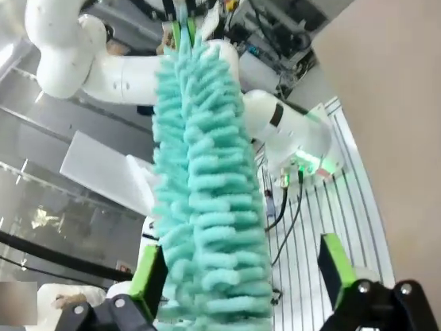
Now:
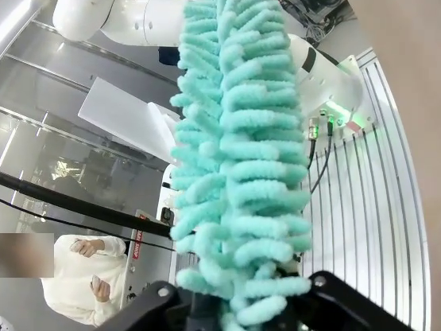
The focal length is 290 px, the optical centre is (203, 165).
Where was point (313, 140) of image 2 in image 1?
[285, 188]
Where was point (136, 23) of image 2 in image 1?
[114, 83]
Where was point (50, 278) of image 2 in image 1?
[34, 326]
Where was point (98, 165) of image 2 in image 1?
[78, 214]
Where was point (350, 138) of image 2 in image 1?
[320, 184]
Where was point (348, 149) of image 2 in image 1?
[319, 195]
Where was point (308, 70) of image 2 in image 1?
[276, 124]
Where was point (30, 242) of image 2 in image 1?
[13, 290]
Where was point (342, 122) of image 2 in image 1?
[312, 169]
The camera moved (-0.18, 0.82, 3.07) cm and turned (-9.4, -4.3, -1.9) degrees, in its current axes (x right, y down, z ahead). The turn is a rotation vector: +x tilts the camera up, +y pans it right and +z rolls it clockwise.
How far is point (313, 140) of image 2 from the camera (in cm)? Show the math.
Match in image 1: (285, 188)
Lens distortion: too large to triangulate
Estimated depth ≈ 58.6 cm
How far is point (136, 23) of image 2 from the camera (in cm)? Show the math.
Match in image 1: (114, 83)
Lens distortion: too large to triangulate
Estimated depth ≈ 44.5 cm
